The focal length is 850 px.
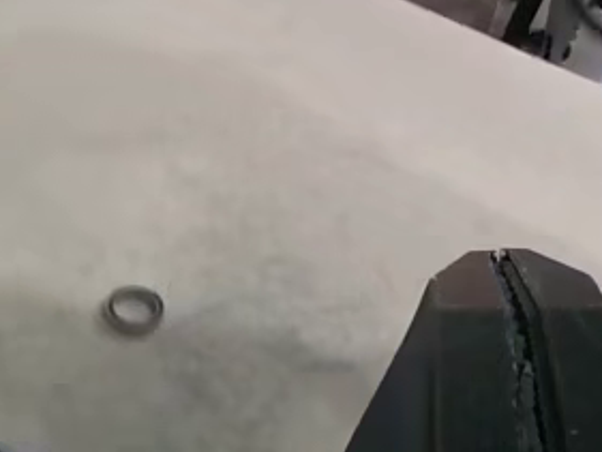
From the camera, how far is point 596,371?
0.067 m

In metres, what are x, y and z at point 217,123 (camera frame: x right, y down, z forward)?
(-0.036, -0.046, 0.385)

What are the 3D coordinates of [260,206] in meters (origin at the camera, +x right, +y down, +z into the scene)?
(-0.015, -0.008, 0.349)

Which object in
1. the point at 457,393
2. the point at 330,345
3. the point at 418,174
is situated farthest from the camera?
the point at 418,174

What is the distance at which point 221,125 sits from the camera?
15.11 inches

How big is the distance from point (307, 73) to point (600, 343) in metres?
0.375

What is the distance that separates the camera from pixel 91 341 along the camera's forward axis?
27.7cm

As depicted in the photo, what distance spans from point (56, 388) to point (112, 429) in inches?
0.84

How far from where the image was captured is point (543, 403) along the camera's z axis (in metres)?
0.065

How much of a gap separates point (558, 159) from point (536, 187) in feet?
0.119

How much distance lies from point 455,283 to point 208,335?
217 millimetres

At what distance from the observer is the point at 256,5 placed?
1.553ft

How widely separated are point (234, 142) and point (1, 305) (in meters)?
0.132

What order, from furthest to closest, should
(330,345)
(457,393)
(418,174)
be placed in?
(418,174), (330,345), (457,393)

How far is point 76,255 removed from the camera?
0.303 metres

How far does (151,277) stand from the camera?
11.98 inches

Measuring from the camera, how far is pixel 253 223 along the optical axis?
13.40 inches

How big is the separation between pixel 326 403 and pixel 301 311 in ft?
0.135

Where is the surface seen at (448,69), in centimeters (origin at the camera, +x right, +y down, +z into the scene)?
(8.6, -9.1, 48.3)

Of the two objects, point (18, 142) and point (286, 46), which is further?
point (286, 46)

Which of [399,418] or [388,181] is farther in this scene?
[388,181]

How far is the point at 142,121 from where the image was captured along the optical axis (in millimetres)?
371

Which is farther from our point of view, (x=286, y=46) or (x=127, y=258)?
(x=286, y=46)
